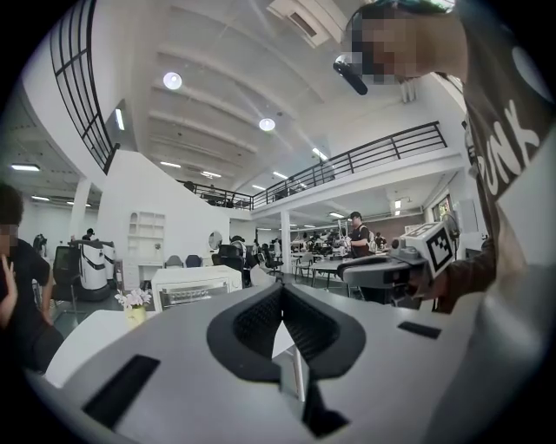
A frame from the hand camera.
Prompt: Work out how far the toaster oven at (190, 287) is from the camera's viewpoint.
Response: The toaster oven at (190, 287) sits about 48.2 centimeters away.

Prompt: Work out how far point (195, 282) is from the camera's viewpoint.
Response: Point (195, 282) sits about 50.4 centimeters away.

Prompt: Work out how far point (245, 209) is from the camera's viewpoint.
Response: Point (245, 209) sits about 628.7 centimeters away.

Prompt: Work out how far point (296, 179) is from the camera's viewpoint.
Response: Point (296, 179) sits about 492.7 centimeters away.

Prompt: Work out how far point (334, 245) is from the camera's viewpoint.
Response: Point (334, 245) sits about 343.2 centimeters away.

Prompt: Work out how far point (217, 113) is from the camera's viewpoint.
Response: Point (217, 113) sits about 388.9 centimeters away.

